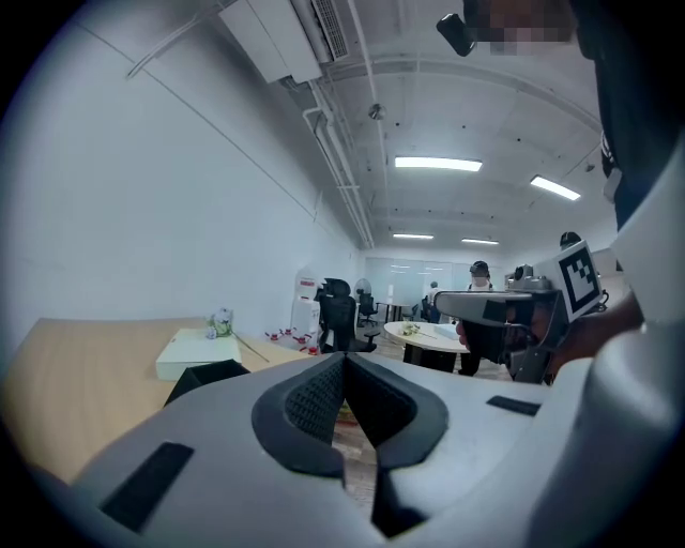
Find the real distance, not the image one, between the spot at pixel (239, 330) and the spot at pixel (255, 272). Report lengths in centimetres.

approx 52.9cm

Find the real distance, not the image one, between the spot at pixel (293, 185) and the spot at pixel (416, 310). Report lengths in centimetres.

approx 435.5cm

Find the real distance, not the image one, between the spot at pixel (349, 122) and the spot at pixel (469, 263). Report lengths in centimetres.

approx 470.5cm

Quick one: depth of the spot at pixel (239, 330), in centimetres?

The camera is 119.7cm from the spot at pixel (239, 330).

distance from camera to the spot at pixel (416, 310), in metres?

Estimated at 4.401m.

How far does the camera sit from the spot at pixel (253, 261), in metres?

Maybe 1.337m.

